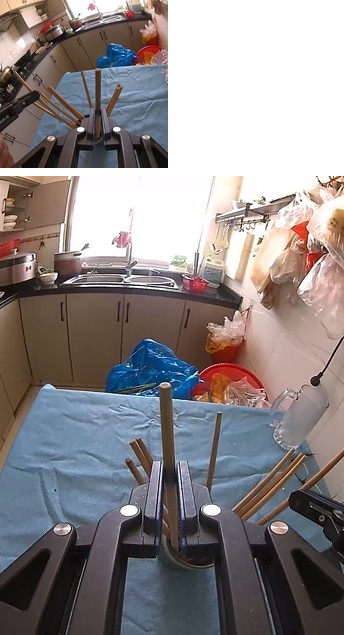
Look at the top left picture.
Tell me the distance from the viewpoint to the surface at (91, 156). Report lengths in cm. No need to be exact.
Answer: 24
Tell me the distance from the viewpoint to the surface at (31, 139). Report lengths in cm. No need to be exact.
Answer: 86
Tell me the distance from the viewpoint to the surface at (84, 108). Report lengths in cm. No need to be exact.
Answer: 39
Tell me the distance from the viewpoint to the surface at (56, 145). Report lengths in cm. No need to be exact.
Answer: 6
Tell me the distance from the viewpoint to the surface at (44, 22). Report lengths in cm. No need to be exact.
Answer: 162
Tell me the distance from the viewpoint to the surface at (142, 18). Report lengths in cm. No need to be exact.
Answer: 80
